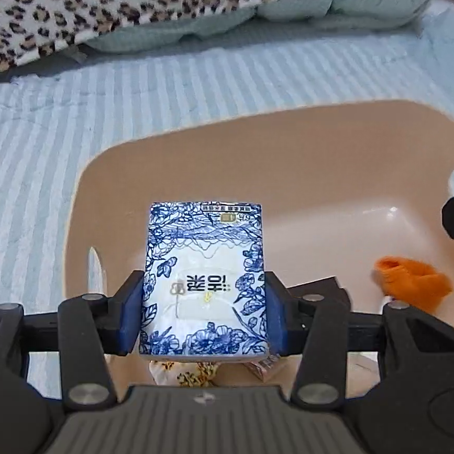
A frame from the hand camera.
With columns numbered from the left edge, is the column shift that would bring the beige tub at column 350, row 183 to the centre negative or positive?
negative
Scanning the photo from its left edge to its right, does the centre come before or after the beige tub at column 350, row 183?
before
